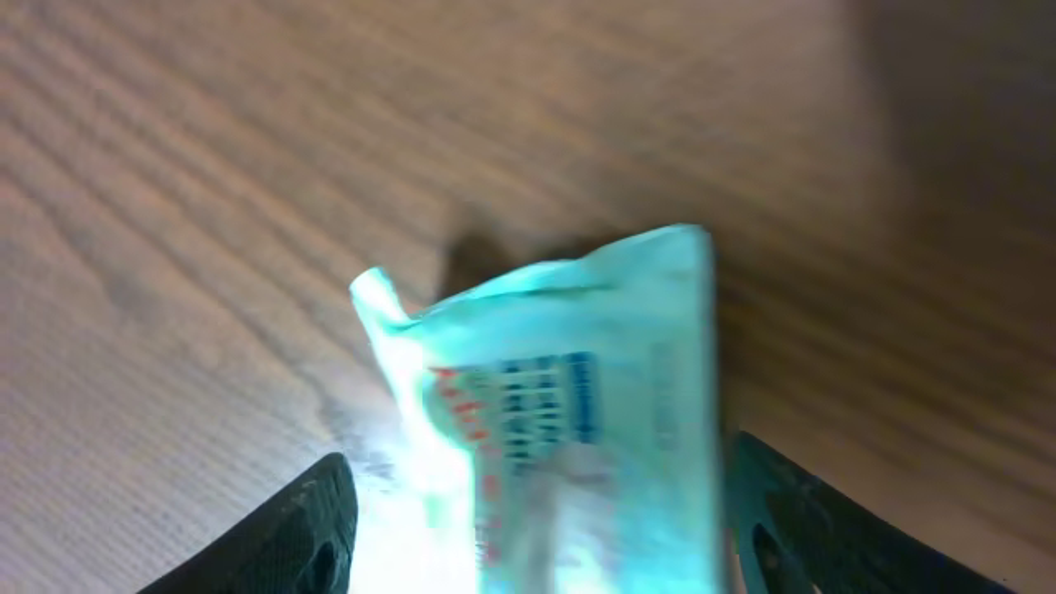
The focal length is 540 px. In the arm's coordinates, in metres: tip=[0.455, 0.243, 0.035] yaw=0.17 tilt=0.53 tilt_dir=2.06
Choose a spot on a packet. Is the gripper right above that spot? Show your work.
Packet: pixel (561, 396)
Where the gripper would land: (539, 464)
Error right in the picture ≈ 0.005 m
Error up in the picture ≈ 0.014 m
Picture right, in the arm's axes = (cos(yaw), sin(yaw)) = (cos(0.17), sin(0.17)) = (0.986, 0.169)
Picture up, in the arm's axes = (-sin(yaw), cos(yaw)) = (-0.169, 0.986)
Move = error right × picture right + error up × picture up = 0.005 × (0.986, 0.169) + 0.014 × (-0.169, 0.986) = (0.003, 0.015) m
Target = tip + move = (0.455, 0.243) + (0.003, 0.015) = (0.458, 0.258) m
Distance to move = √(0.003² + 0.015²) = 0.015 m
Lined up (within 0.02 m)? 0.015 < 0.02, so yes
